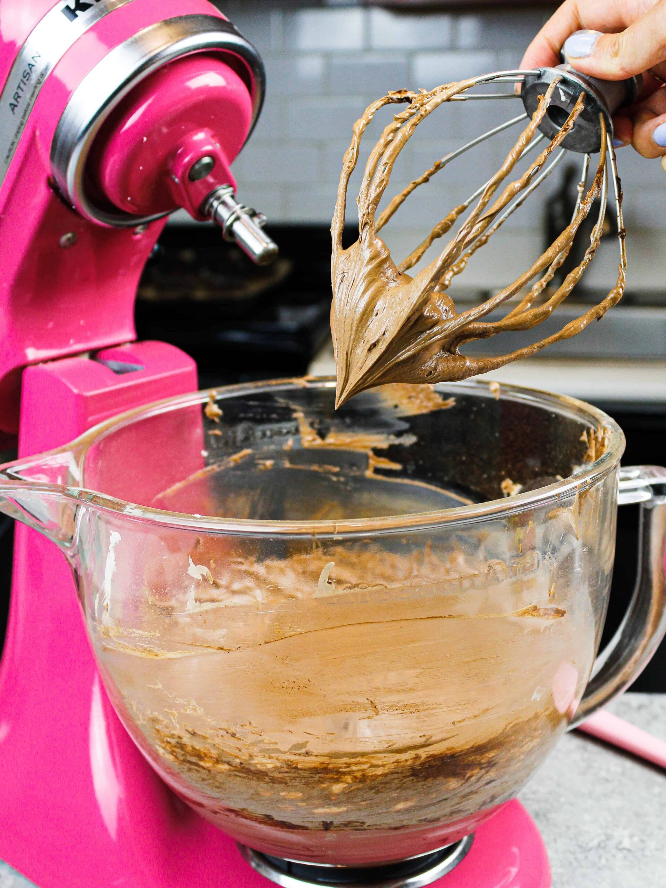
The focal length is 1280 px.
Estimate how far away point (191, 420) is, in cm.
64.8
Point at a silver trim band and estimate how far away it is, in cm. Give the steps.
Pixel: (121, 83)
Edge pixels: (54, 177), (223, 19)
Size in pixels = sqrt((223 - 54)**2 + (177 - 19)**2) = 231 px
Physical size ~ 10.0 cm
Depth = focal length * physical size / size in pixels = 1280 * 10.0 / 231 = 55.4 cm
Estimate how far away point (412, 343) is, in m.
0.556
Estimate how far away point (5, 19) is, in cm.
56.8
